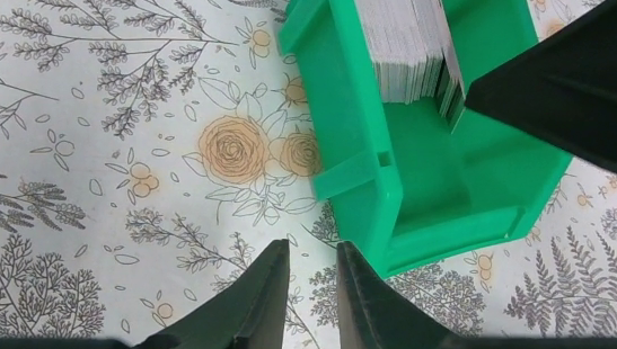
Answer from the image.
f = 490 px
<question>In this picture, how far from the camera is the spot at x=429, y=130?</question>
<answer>The camera is 12.5 inches from the spot at x=429, y=130.</answer>
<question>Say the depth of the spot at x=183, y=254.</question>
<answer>Roughly 9.8 inches.</answer>
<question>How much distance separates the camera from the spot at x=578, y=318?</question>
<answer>About 13.2 inches.</answer>
